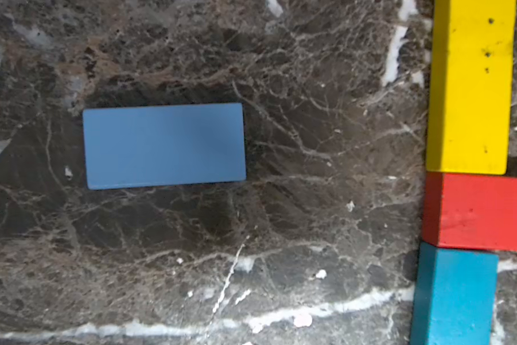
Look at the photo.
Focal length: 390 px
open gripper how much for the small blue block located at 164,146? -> 3 centimeters
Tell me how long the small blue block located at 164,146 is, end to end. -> 6 centimeters
